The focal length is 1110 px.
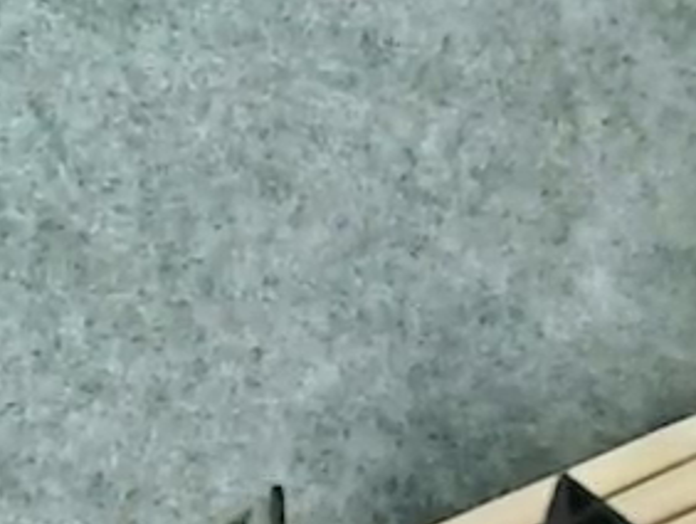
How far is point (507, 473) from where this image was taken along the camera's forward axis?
15.2 cm

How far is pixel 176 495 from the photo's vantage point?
157 mm

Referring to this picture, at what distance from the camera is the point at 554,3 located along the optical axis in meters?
0.164

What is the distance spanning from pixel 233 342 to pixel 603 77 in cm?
6.5

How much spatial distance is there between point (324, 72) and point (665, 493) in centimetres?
7.6

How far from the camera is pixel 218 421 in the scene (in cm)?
15.8

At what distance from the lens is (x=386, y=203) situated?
0.528ft

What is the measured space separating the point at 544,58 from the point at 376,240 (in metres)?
0.035

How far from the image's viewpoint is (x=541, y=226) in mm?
158

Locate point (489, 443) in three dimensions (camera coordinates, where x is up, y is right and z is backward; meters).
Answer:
(-0.025, 0.020, -0.153)

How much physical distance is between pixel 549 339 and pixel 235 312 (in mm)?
45

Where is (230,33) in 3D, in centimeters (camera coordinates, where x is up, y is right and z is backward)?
(3.3, -1.7, -16.8)

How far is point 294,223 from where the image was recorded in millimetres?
162

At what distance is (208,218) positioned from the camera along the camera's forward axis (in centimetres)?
16.4

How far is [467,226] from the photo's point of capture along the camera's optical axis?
15.9cm

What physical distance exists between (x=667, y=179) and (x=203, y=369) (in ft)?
0.232

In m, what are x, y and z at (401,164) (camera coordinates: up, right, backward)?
(0.014, 0.008, -0.162)

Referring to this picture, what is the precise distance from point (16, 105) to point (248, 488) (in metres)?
0.066
